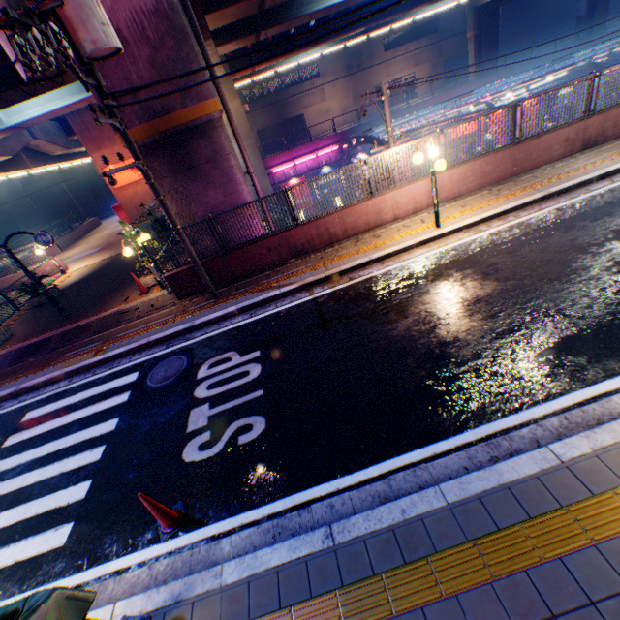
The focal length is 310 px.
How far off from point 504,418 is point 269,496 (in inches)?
138

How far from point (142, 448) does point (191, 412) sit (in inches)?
40.9

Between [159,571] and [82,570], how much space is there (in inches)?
51.9

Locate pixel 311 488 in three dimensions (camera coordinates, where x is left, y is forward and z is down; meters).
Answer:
(-0.02, 4.36, 2.51)

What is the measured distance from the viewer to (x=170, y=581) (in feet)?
12.3

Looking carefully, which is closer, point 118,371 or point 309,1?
point 118,371

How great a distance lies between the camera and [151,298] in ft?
36.5

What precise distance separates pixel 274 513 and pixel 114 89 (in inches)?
448

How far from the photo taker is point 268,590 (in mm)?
3387

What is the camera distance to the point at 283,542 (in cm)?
372

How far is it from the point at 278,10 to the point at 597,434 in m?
21.2

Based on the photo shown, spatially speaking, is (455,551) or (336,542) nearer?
(455,551)

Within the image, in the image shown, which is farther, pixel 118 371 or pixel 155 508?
pixel 118 371

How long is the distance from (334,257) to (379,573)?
7.97m

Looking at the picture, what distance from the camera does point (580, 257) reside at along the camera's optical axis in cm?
660

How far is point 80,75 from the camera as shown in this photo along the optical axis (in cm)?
625

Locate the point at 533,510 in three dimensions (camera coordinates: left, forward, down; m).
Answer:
(-2.35, 3.26, 2.10)

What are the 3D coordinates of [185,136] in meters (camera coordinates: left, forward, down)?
(3.91, 9.74, -5.46)

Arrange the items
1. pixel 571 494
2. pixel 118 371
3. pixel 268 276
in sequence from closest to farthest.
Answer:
pixel 571 494, pixel 118 371, pixel 268 276

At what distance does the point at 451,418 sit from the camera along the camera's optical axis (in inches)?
180

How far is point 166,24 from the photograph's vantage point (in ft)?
27.5

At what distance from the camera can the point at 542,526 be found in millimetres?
3127

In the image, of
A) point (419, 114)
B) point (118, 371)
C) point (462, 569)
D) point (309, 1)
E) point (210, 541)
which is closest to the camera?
point (462, 569)
